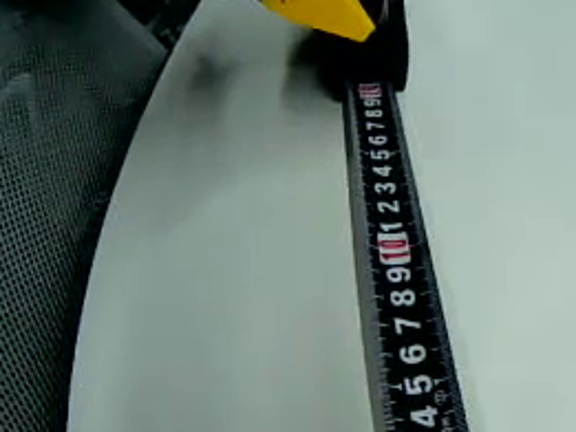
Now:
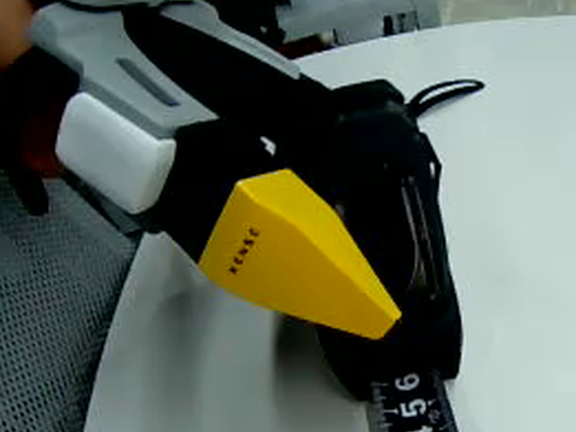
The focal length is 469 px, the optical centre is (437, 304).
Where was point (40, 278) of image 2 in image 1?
[100, 64]
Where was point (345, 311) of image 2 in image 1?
[343, 19]
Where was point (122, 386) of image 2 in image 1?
[164, 126]
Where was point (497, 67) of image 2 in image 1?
out of view
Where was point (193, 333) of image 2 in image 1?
[223, 87]
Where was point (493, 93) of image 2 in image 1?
out of view
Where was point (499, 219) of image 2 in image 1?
[454, 19]
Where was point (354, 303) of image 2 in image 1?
[348, 13]
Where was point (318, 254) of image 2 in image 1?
out of view
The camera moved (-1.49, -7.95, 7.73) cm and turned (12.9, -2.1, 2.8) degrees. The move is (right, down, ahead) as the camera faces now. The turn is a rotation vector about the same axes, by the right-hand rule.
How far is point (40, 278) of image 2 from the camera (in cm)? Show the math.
Match in image 1: (100, 64)
Lens distortion: too large to triangulate
Depth ≈ 17.3 cm
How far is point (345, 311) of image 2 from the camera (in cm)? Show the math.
Match in image 1: (343, 19)
Lens distortion: too large to triangulate
Depth ≈ 11.5 cm
